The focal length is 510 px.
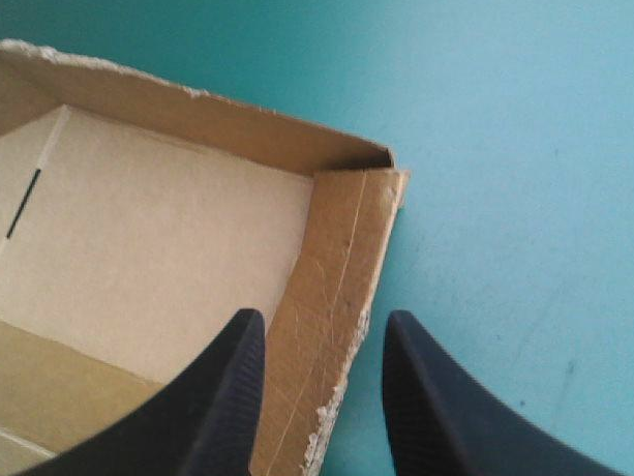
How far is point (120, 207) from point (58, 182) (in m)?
0.051

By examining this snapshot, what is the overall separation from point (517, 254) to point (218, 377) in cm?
29.3

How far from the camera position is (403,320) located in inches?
4.43

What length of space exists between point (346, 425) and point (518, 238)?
167mm

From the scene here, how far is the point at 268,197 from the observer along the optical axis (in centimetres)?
36.6

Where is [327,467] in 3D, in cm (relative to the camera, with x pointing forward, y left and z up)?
(33.8, -0.7, -14.7)

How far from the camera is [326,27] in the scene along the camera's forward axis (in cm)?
38.4

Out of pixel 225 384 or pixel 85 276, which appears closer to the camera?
pixel 225 384

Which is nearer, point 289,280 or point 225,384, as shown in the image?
point 225,384

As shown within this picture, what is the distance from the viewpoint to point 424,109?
0.363 metres

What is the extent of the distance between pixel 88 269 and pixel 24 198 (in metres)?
0.074

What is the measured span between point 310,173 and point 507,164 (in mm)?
135

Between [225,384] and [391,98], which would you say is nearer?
[225,384]

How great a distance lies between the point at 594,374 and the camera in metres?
0.321

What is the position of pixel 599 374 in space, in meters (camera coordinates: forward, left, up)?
(0.321, -0.173, -0.083)

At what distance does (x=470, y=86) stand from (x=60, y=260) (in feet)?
1.046

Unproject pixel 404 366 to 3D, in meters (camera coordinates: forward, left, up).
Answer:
(0.098, -0.017, -0.024)

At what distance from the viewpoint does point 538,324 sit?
331mm

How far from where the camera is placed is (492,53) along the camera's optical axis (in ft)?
1.184

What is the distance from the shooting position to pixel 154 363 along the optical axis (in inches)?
13.99

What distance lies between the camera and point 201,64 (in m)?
0.395
